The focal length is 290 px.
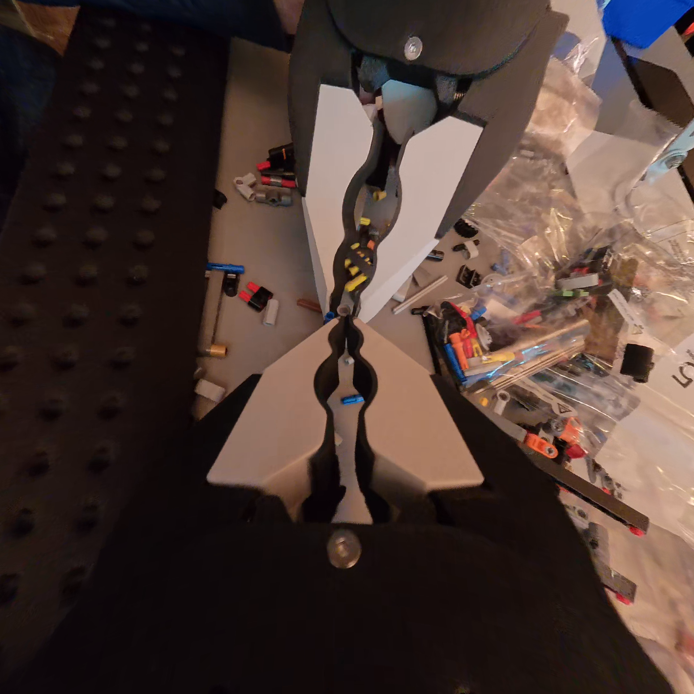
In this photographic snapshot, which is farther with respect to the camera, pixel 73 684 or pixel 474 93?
pixel 474 93

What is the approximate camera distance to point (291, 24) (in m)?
0.186

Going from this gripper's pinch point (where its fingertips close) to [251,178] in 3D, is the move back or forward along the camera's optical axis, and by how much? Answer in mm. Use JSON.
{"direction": "forward", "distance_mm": 53}

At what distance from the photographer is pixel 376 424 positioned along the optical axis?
78mm

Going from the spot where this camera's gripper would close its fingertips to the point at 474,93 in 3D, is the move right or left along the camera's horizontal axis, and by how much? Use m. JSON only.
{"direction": "right", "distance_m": 0.045}

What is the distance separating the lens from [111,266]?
0.491 feet

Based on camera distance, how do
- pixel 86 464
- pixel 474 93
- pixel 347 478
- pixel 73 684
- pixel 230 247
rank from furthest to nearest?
1. pixel 230 247
2. pixel 347 478
3. pixel 86 464
4. pixel 474 93
5. pixel 73 684

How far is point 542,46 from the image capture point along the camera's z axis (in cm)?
9.5

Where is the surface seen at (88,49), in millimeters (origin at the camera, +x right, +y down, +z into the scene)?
(-167, -192, 188)

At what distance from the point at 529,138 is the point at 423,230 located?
10.21 inches

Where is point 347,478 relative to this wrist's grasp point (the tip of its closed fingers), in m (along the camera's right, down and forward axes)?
(0.000, 0.090, 0.015)

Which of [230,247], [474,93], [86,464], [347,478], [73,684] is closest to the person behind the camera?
[73,684]

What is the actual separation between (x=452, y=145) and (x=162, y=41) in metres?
0.234

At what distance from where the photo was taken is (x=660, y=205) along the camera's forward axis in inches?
10.62

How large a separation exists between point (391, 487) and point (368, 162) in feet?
0.402

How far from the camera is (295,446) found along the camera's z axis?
71 millimetres

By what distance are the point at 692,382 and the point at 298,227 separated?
0.947 ft

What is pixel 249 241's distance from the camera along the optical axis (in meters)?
0.198

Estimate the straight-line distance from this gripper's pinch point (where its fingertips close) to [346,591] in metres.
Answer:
0.120

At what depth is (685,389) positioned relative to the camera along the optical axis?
0.634 ft

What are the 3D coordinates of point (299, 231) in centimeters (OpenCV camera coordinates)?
(-3.4, -8.3, 20.9)

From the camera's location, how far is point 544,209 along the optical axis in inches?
10.22

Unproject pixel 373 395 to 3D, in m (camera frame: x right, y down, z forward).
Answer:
(0.009, 0.015, 0.093)

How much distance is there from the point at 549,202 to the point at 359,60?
0.238 m

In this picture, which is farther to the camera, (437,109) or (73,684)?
(437,109)

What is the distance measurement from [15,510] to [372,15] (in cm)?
22.6
